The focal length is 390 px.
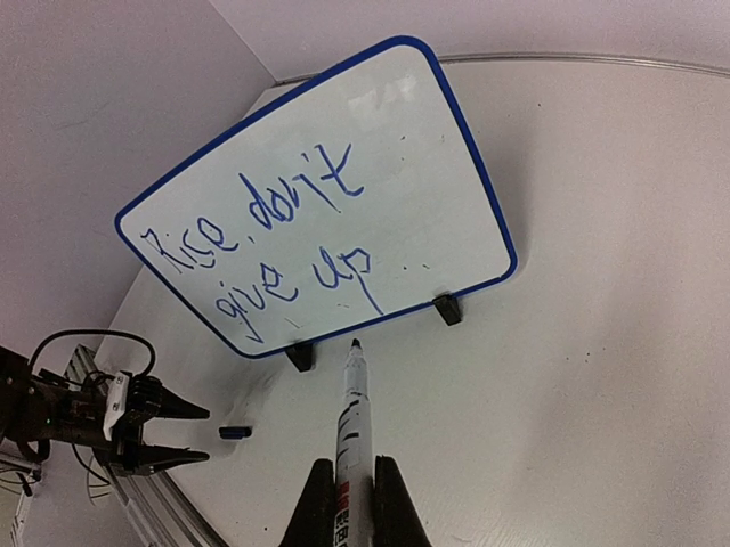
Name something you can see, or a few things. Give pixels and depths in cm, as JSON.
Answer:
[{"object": "marker", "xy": [351, 399], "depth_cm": 11.8}]

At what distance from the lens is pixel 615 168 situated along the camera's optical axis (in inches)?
12.77

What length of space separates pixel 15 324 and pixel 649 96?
3.443 ft

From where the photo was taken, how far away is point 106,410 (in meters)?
0.291

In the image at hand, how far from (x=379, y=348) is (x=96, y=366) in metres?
0.607

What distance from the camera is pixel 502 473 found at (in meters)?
0.259

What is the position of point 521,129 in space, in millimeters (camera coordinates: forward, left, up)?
(407, -190, 169)

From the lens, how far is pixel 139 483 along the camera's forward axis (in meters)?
0.424

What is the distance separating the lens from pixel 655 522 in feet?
0.595

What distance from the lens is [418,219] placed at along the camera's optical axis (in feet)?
0.933

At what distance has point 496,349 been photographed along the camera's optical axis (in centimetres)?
31.0

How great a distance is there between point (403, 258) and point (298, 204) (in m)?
0.092

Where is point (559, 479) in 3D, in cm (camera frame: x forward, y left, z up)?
(23.6, -14.8, -14.9)

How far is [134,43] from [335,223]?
2.201 feet

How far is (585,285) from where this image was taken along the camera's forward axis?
0.964ft

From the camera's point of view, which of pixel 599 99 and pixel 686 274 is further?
pixel 599 99

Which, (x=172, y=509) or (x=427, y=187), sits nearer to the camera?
(x=427, y=187)

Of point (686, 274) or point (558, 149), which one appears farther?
point (558, 149)
